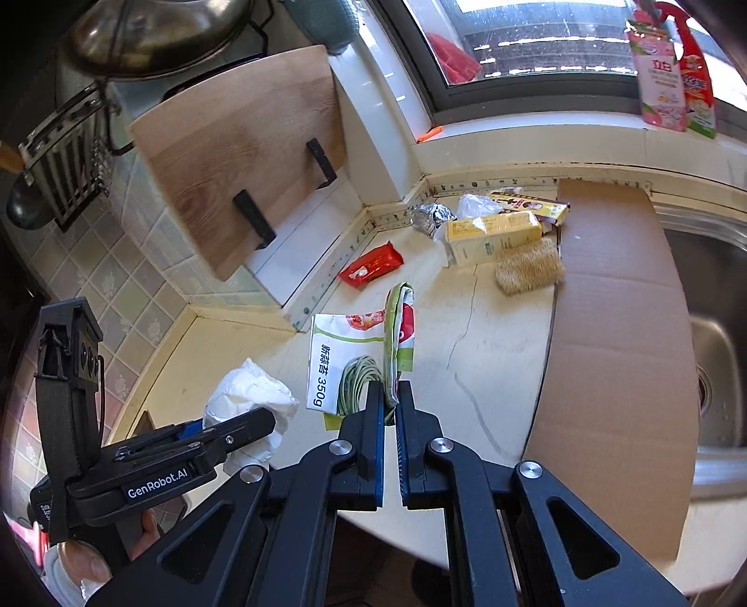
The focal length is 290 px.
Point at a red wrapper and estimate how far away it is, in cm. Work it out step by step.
Position in the image: (379, 260)
Opposite edges: (343, 281), (397, 252)
Size in pixels = sqrt((397 - 343)^2 + (281 - 252)^2) = 61 px
Physical size ≈ 9.5 cm
Distance = focal length * physical size / size in pixels = 290 * 9.5 / 61 = 45.2 cm
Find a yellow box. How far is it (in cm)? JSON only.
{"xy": [478, 241], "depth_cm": 32.4}
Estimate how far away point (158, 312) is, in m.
0.646
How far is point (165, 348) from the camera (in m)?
0.662
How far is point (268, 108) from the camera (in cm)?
26.3
